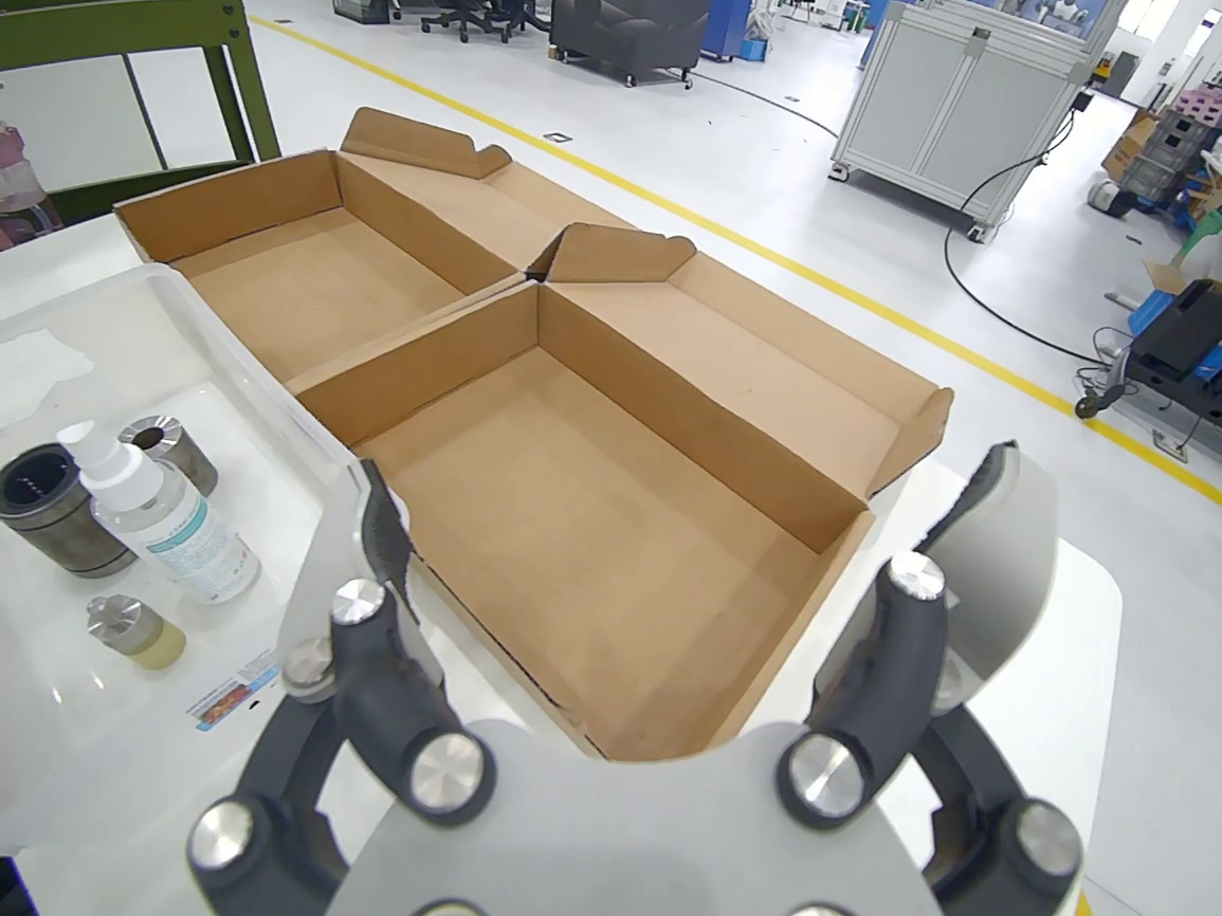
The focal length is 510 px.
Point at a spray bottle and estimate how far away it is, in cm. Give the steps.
Location: (170, 525)
Edge pixels: (122, 541), (186, 477)
Size in the image = √((186 - 122)² + (541 - 477)²) = 91 px
Actual size ≈ 4.1 cm
Depth = focal length × actual size / size in the image = 510 × 4.1 / 91 = 23.0 cm
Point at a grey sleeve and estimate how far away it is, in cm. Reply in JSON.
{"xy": [170, 449], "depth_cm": 29.7}
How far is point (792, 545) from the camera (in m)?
0.383
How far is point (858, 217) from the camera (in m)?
2.492
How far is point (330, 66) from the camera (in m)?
2.640
